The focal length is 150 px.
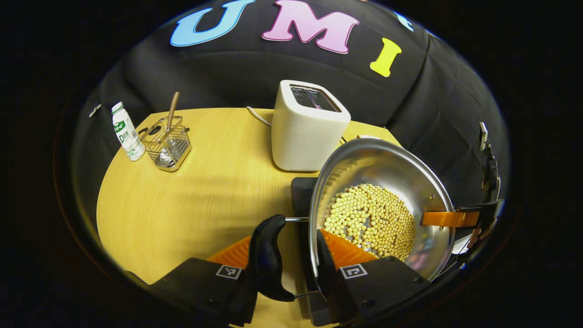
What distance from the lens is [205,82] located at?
0.42 m

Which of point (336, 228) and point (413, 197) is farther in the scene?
point (413, 197)

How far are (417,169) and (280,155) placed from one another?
28.3 centimetres

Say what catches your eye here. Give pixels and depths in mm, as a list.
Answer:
- table (182,205): 219 mm
- pot (387,182): 238 mm

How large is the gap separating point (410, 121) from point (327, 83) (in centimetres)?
64.2

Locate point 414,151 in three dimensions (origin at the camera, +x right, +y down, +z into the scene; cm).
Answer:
(84.7, -12.3, 77.4)

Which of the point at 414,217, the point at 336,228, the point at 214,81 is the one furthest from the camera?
the point at 214,81

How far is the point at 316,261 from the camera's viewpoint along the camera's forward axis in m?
0.08

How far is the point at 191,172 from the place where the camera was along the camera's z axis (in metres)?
0.27

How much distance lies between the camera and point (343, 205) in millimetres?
199

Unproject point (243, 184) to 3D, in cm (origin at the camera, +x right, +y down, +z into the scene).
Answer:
(-10.6, 4.0, 29.4)

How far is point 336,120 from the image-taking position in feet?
0.76

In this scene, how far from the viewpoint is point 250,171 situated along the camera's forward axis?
32.1 cm

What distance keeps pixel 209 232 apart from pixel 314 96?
396 millimetres

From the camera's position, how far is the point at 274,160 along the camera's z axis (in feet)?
1.08

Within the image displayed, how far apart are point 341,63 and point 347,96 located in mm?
210

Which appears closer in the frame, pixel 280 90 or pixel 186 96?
pixel 280 90

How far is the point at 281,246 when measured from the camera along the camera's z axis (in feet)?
0.73
